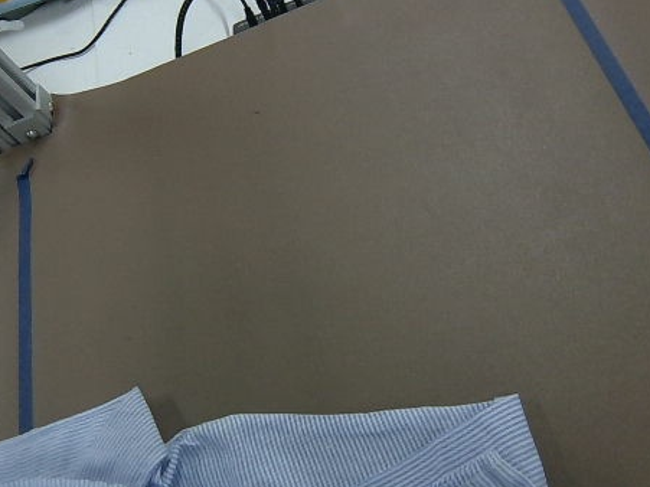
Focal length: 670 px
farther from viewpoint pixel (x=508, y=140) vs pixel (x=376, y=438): Pixel (x=508, y=140).
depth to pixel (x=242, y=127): 18.0 inches.
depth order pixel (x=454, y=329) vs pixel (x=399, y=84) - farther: Pixel (x=399, y=84).
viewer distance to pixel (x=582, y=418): 12.7 inches.
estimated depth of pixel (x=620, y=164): 14.7 inches.
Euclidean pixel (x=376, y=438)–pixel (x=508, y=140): 7.4 inches.
